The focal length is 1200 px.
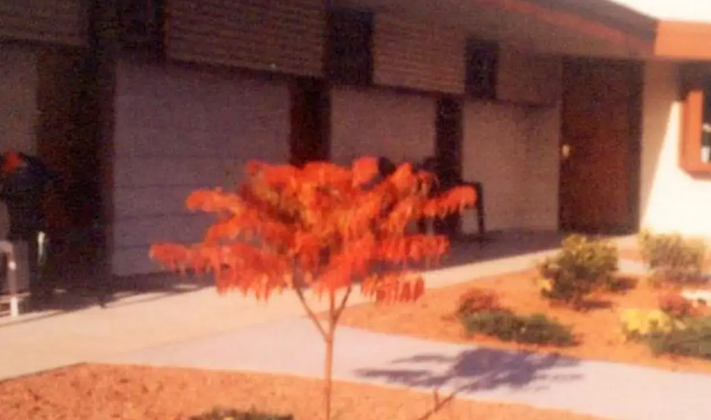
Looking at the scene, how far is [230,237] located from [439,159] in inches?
382

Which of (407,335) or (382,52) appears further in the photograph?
(382,52)

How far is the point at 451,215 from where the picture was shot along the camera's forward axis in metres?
15.5

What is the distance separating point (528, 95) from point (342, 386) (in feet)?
35.3

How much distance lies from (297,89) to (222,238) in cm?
699

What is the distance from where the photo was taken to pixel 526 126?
703 inches

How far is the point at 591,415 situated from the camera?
6728 mm

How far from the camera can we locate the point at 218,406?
6535 millimetres

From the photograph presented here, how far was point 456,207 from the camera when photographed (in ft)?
19.3

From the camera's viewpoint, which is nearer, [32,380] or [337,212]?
[337,212]

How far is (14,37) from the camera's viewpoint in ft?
29.8

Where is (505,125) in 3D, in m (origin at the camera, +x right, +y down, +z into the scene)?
(2.17, -1.22, 17.27)

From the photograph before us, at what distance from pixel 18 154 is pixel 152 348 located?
1943mm

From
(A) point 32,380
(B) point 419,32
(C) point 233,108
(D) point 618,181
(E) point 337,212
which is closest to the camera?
(E) point 337,212

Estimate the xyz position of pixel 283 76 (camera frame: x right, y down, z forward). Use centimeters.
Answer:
(-73, -137, 1231)

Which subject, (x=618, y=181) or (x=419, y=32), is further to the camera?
(x=618, y=181)

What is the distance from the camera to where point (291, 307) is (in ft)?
32.9

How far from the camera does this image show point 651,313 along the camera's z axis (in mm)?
8905

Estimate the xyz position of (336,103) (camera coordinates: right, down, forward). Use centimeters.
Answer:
(-20, -117, 1320)

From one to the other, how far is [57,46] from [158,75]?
118 centimetres

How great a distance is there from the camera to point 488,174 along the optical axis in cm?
1682

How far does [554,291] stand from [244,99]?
369 cm

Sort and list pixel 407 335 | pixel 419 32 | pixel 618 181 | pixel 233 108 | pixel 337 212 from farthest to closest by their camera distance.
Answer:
1. pixel 618 181
2. pixel 419 32
3. pixel 233 108
4. pixel 407 335
5. pixel 337 212
